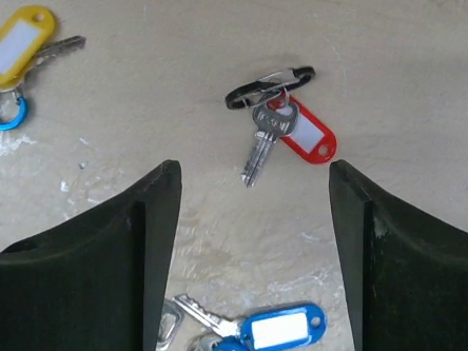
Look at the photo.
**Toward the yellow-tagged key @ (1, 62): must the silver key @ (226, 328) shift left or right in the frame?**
left

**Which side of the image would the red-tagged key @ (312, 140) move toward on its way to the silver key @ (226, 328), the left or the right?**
left

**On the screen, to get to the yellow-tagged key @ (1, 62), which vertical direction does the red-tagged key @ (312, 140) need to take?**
up

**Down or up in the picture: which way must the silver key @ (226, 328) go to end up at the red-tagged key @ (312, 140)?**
up

